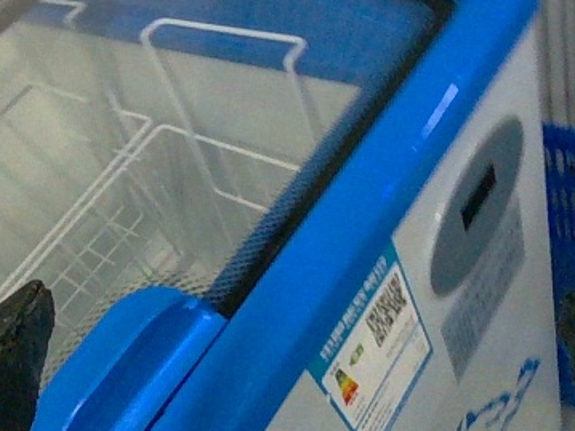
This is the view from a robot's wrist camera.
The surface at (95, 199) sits 53 cm from the camera.
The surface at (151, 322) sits 22 cm from the camera.
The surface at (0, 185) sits 68 cm from the camera.
